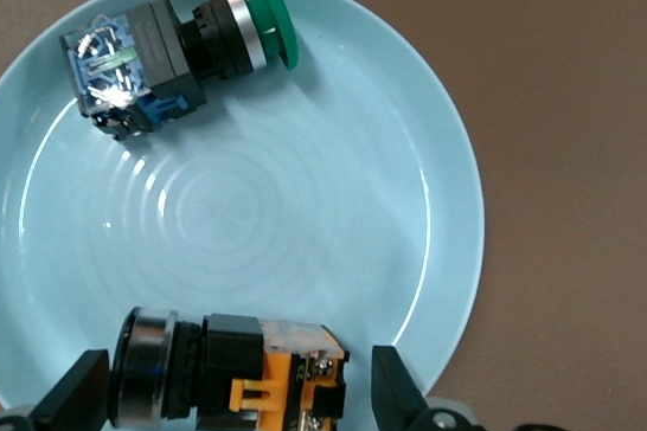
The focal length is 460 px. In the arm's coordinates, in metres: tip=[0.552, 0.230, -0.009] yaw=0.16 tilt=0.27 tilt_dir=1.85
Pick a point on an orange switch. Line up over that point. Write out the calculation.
Orange switch: at (237, 385)
Going straight down, the gripper lands at: (242, 358)
Offset right in the image ≈ 0.002 m
Offset up in the image ≈ 0.001 m
Image right, in the arm's axes = (cos(yaw), sin(yaw)) = (cos(0.16), sin(0.16)) = (0.987, 0.159)
Image up, in the arm's axes = (-sin(yaw), cos(yaw)) = (-0.159, 0.987)
Move = offset right · image right + offset up · image up = 0.002 · (0.987, 0.159) + 0.001 · (-0.159, 0.987) = (0.002, 0.001) m
Goal = tip + move = (0.552, 0.230) + (0.002, 0.001) = (0.554, 0.231) m
Length of the move = √(0.002² + 0.001²) = 0.002 m
Lined up already (within 0.02 m)? 0.002 < 0.02, so yes
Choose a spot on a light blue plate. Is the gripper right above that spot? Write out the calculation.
Light blue plate: at (244, 216)
Going straight down, the gripper lands at: (242, 358)
Offset right in the image ≈ 0.001 m
Offset up in the image ≈ 0.051 m
Image right, in the arm's axes = (cos(yaw), sin(yaw)) = (cos(0.16), sin(0.16)) = (0.987, 0.159)
Image up, in the arm's axes = (-sin(yaw), cos(yaw)) = (-0.159, 0.987)
Move = offset right · image right + offset up · image up = 0.001 · (0.987, 0.159) + 0.051 · (-0.159, 0.987) = (-0.007, 0.050) m
Goal = tip + move = (0.552, 0.230) + (-0.007, 0.050) = (0.545, 0.280) m
Length of the move = √((-0.007)² + 0.050²) = 0.050 m
Lined up (within 0.02 m)? 0.050 ≥ 0.02, so no
